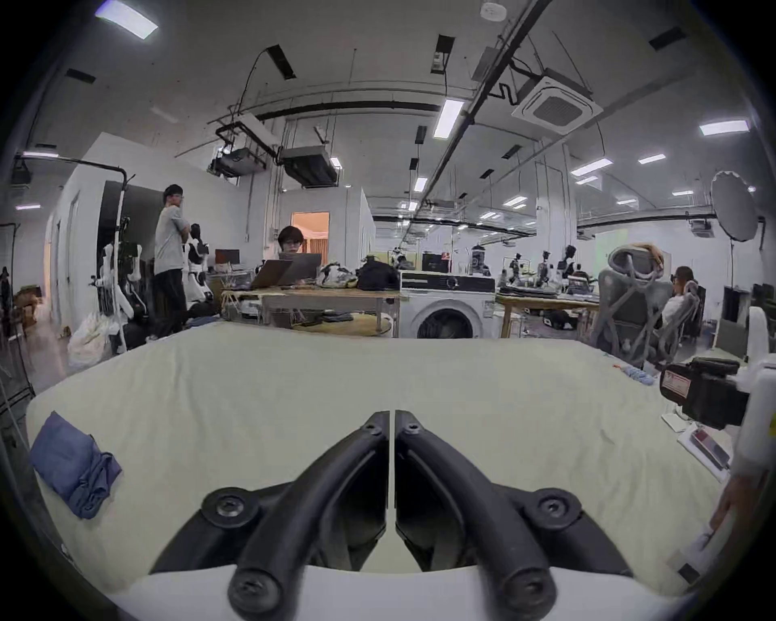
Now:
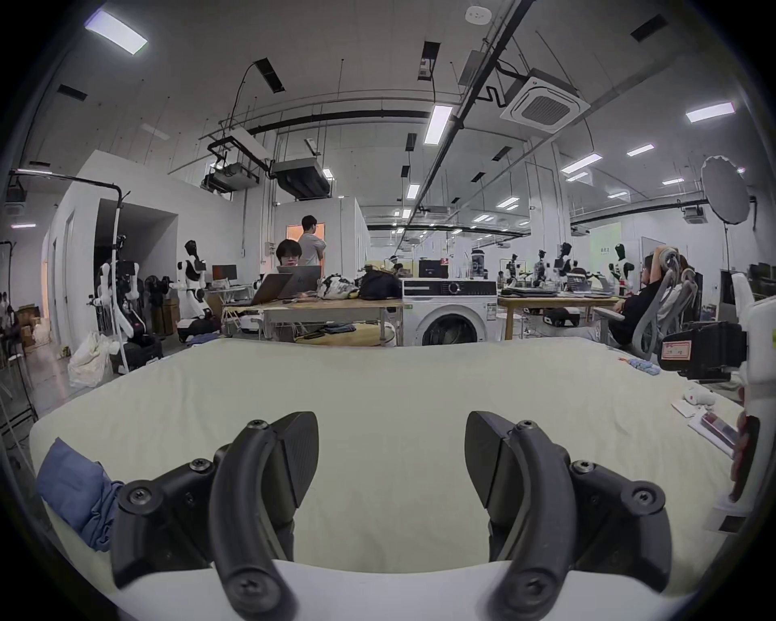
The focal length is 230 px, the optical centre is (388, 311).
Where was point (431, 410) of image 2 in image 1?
[415, 402]
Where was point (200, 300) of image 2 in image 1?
[201, 283]
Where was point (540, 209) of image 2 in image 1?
[547, 210]
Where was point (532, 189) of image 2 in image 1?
[540, 189]
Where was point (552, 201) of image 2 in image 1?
[560, 202]
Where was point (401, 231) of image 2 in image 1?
[407, 223]
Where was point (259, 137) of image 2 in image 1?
[268, 123]
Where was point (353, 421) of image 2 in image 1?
[336, 408]
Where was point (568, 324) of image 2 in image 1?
[567, 327]
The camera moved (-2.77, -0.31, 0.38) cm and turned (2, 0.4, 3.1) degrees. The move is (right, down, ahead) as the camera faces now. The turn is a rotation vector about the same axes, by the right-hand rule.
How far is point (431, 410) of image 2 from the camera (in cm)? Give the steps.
In image 1: (415, 402)
Lens distortion: too large to triangulate
Depth ≈ 47.4 cm
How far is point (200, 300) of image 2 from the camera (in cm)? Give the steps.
In image 1: (201, 283)
Lens distortion: too large to triangulate
Depth ≈ 271.4 cm
